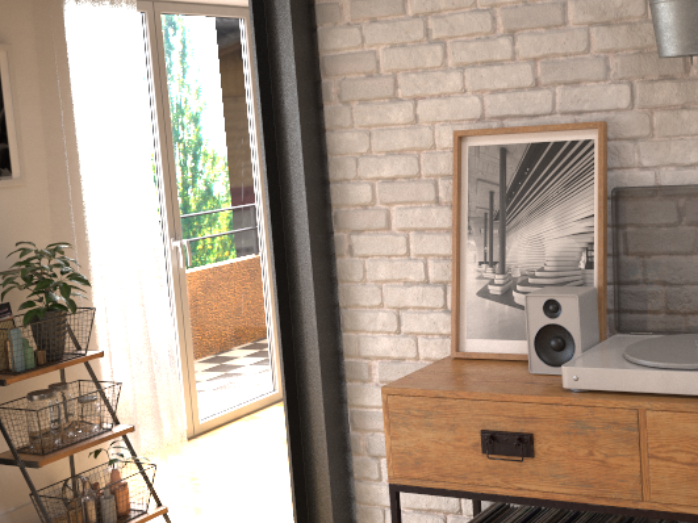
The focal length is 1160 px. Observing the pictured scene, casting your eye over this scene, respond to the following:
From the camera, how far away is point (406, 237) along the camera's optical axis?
3153 mm

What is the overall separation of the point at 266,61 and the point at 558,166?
0.91 m

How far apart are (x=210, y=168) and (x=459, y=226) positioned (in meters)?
3.52

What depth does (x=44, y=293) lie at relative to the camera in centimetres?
472

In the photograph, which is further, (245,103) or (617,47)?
(245,103)

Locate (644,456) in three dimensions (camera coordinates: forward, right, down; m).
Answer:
(2.39, 0.61, 0.41)

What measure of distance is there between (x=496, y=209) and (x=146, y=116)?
3.34 m

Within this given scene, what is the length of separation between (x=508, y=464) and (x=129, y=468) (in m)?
3.15

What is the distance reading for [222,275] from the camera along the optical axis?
6398 mm

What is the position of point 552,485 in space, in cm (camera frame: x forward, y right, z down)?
(251, 44, 49)

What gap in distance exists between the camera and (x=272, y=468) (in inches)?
217

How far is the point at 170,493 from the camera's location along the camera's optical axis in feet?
17.3

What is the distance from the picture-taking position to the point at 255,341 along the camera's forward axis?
664 cm

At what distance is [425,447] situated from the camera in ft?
8.78

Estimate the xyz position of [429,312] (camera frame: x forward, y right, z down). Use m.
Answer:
(3.15, 0.22, 0.14)

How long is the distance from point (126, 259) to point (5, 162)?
0.76 m

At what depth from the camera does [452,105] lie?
302 cm

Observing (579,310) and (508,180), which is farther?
(508,180)

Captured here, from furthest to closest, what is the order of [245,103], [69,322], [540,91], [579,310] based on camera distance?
[245,103], [69,322], [540,91], [579,310]

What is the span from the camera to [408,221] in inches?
124

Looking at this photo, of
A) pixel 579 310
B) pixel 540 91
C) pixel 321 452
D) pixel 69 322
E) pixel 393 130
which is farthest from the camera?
pixel 69 322

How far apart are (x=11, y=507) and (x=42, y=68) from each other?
1817mm
